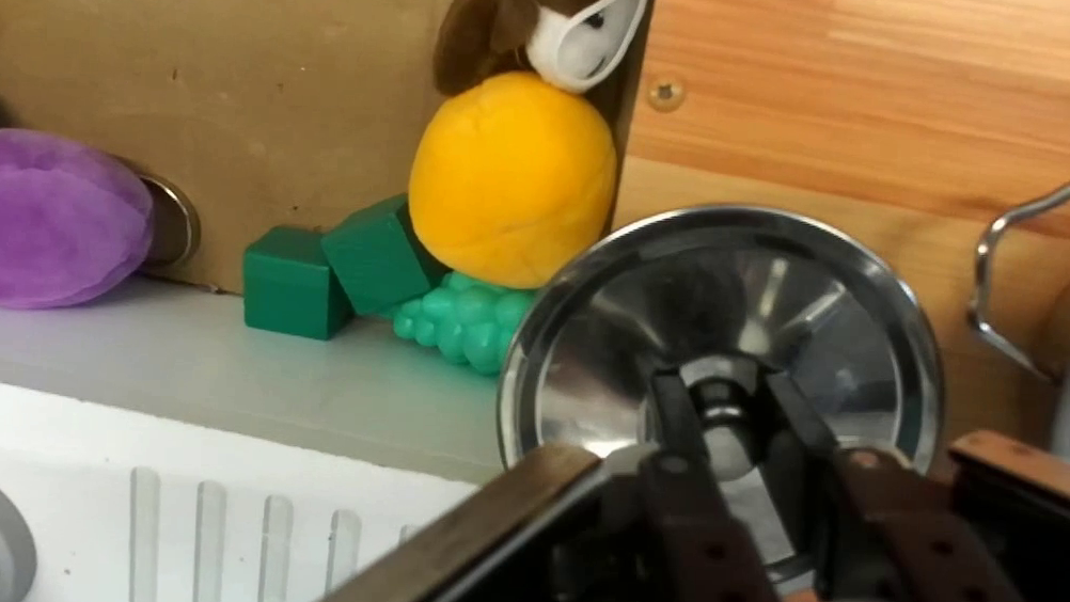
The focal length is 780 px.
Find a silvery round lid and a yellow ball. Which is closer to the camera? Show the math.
Silvery round lid: at (718, 287), depth: about 17.1 cm
Yellow ball: at (513, 168), depth: about 21.4 cm
Depths: 17.1 < 21.4
Answer: silvery round lid
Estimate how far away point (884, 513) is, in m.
0.10
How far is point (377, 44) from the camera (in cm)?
26.7
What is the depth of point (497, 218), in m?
0.22
